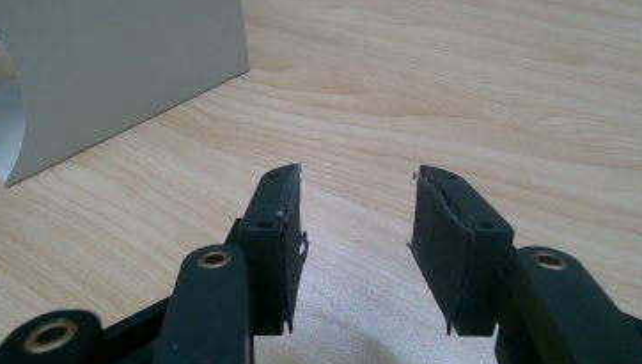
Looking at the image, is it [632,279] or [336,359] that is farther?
[632,279]

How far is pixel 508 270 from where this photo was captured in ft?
0.234

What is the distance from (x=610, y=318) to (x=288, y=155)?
14.7 centimetres

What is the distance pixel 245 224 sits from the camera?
0.076 metres

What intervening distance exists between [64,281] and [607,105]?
280 millimetres

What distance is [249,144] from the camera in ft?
0.624

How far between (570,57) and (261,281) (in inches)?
10.74

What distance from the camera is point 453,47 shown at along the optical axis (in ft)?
0.859

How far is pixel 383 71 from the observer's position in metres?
0.238

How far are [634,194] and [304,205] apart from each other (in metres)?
0.149

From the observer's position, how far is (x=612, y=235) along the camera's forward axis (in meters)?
0.155

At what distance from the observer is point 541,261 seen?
0.069m

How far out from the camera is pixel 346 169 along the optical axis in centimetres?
17.9

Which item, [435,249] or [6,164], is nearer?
[435,249]

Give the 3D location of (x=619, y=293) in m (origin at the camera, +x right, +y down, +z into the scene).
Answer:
(0.109, 0.041, 0.137)

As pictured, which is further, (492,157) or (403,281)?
(492,157)

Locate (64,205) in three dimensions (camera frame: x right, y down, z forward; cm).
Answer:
(-10.8, 1.0, 16.3)

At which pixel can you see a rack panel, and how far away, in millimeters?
(119, 52), 173 millimeters
